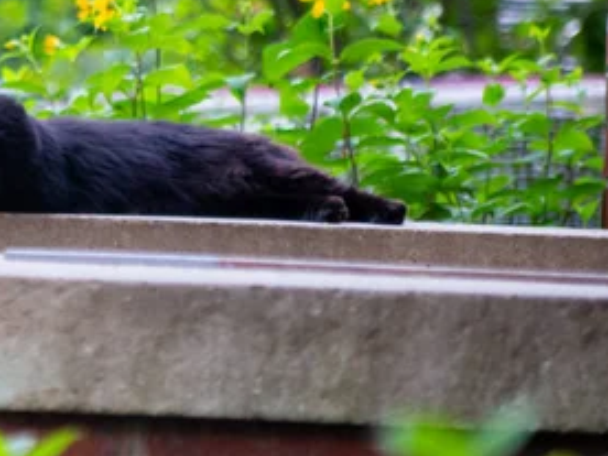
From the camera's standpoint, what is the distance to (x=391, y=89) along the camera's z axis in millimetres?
3863

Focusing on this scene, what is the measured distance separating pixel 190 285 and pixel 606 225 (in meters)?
1.80

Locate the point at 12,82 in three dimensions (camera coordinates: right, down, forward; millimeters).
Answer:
(-740, -369, 3733)

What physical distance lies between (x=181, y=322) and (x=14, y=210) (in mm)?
1620

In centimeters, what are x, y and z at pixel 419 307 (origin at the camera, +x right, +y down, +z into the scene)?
(12, 9, 162)

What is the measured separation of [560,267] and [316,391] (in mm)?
978

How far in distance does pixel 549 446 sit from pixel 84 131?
1.87 m

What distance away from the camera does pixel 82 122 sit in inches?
134

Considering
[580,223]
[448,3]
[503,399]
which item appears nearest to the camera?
[503,399]

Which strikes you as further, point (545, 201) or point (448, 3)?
point (448, 3)

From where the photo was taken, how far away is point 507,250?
8.36 feet

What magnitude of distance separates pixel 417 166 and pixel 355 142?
34 centimetres

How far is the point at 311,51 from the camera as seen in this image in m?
3.45

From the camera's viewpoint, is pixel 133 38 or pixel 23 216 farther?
pixel 133 38

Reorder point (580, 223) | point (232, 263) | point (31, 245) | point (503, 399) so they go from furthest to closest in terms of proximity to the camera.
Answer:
1. point (580, 223)
2. point (31, 245)
3. point (232, 263)
4. point (503, 399)

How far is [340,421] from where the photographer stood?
5.36 feet

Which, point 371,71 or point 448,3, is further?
point 448,3

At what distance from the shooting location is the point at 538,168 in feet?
15.2

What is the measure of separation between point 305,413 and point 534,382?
248 millimetres

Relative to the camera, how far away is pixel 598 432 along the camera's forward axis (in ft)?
5.41

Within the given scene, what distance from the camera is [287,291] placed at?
5.31 ft

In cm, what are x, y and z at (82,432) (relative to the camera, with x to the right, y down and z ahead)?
(-25, 23, 166)

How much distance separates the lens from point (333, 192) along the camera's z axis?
328 centimetres
